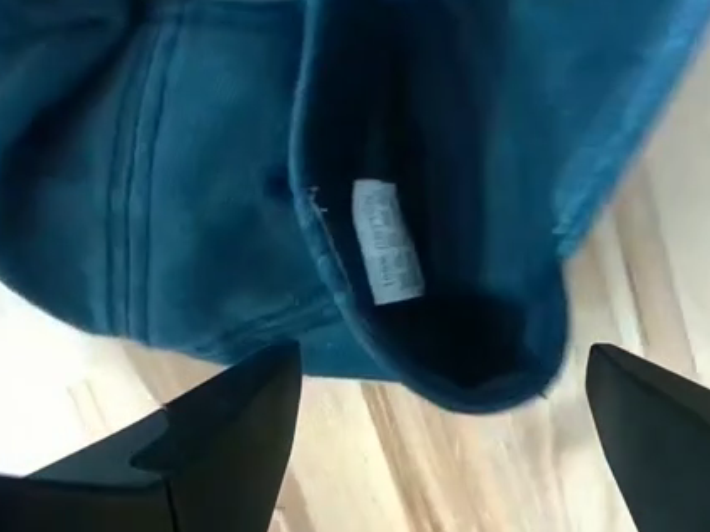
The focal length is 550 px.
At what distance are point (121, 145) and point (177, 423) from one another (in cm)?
9.1

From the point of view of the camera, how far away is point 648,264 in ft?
0.501

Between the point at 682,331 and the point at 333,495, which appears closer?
the point at 682,331

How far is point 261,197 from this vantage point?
0.457 feet

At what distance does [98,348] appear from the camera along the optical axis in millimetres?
190

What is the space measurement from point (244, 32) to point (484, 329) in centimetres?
8.7

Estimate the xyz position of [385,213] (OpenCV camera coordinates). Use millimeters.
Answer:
(6, -11, 111)

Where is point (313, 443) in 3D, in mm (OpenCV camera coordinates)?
(-14, 60, 183)

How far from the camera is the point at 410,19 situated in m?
0.118

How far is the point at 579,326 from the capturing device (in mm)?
160

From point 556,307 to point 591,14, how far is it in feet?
0.184

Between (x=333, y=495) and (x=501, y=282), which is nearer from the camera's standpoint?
(x=501, y=282)

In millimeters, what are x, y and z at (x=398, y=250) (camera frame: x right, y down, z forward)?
(9, -3, 112)

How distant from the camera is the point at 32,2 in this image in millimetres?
132

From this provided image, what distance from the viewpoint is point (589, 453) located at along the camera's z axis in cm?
16.7

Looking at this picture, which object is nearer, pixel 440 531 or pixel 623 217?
pixel 623 217

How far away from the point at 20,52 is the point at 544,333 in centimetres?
13.6

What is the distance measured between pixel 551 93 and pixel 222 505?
0.091 meters

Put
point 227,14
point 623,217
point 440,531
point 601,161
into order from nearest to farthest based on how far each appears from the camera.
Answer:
point 601,161 < point 227,14 < point 623,217 < point 440,531

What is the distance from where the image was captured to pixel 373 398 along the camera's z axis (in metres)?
0.176

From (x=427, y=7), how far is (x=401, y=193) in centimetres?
4.0

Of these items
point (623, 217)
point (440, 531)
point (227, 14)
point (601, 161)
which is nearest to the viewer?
point (601, 161)

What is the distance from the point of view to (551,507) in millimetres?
173
